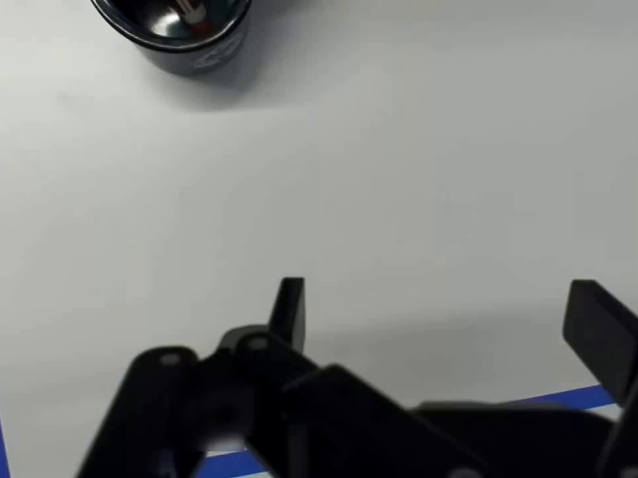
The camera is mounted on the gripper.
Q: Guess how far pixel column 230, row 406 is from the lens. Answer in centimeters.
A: Approximately 11.5 cm
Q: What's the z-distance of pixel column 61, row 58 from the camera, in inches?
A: Approximately 15.1 in
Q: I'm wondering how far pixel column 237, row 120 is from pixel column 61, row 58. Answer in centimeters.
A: Approximately 13.7 cm
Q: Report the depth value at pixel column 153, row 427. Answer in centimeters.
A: Approximately 8.9 cm
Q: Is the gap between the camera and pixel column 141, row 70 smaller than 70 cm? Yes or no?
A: Yes
